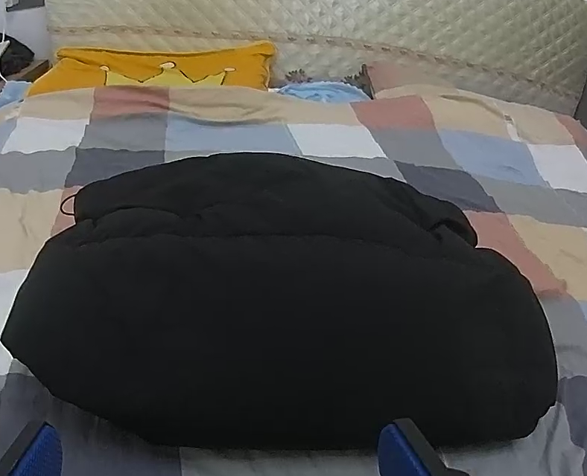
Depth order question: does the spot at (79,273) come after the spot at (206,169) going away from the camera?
no

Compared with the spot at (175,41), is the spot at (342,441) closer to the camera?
yes

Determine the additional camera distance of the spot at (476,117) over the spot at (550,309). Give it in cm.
47.4

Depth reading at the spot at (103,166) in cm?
79.3

